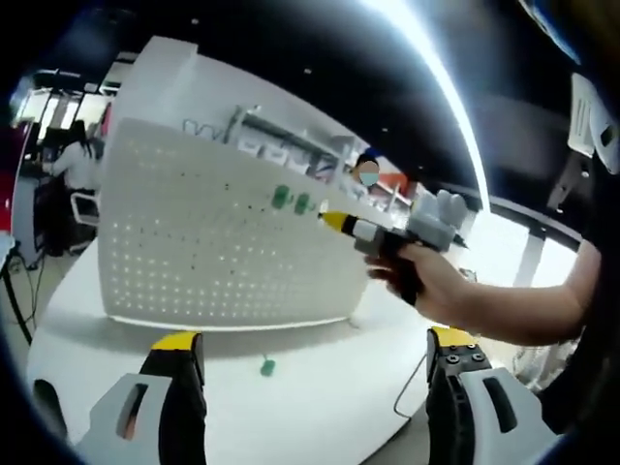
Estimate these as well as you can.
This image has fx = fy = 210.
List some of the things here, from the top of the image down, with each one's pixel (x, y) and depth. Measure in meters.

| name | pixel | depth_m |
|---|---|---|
| metal shelf rack | [251, 117] | 2.005 |
| green plastic part | [279, 200] | 0.376 |
| green plastic part | [301, 205] | 0.408 |
| white pegboard | [195, 232] | 0.306 |
| green plastic part | [267, 368] | 0.342 |

